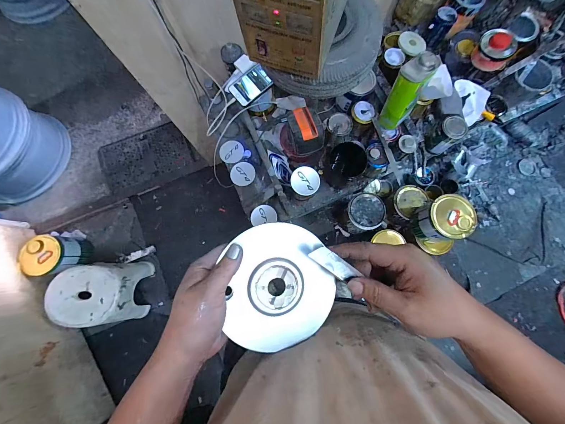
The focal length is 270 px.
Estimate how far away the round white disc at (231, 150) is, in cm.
84.6
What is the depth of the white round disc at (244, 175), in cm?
82.3
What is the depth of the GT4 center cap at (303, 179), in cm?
69.8
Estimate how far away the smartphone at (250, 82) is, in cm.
75.5
